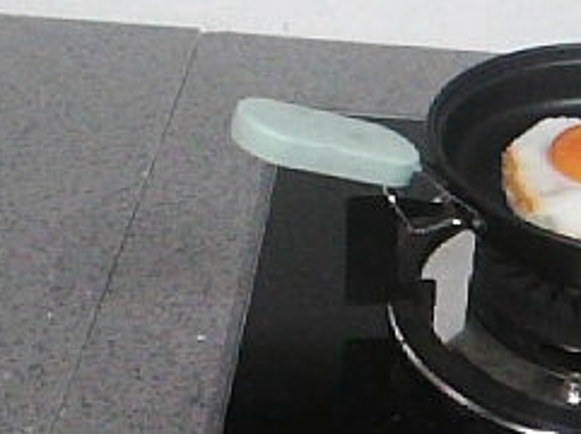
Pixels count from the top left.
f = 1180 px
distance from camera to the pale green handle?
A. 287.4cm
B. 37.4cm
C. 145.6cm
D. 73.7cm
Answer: B
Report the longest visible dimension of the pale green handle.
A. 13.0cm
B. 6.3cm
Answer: B
